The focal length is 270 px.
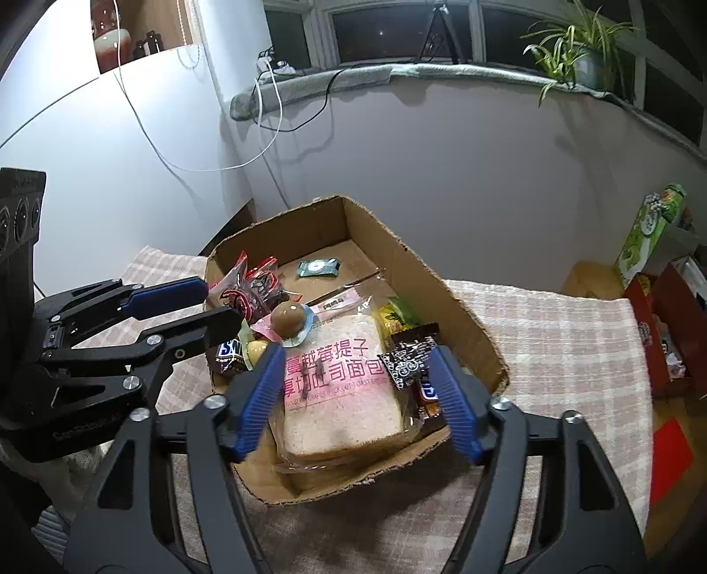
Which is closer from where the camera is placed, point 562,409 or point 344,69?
point 562,409

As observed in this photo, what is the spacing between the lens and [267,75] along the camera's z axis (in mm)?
542

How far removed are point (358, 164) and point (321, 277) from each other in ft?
1.356

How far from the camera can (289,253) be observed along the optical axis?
316 millimetres

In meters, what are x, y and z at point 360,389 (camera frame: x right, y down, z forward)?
(0.003, 0.069, 0.161)

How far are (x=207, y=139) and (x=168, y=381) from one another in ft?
1.966

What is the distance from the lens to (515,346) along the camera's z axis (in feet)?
0.676

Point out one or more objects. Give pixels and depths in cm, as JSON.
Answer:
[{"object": "bread bag", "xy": [340, 392], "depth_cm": 16.1}, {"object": "cardboard box", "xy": [459, 305], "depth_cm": 17.4}]

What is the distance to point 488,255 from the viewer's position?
0.657 metres

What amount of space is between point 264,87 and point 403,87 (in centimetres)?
32.8

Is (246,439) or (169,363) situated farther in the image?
(169,363)

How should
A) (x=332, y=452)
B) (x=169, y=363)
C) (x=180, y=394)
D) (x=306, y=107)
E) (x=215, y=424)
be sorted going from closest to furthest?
(x=215, y=424) < (x=169, y=363) < (x=332, y=452) < (x=180, y=394) < (x=306, y=107)

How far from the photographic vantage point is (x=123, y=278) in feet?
1.225

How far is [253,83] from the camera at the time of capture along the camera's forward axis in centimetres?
63.0

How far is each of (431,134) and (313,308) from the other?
452 mm

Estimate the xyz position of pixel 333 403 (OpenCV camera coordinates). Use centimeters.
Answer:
(-1.4, 7.9, 16.0)

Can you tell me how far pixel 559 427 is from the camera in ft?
0.199

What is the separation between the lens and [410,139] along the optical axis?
0.520 m
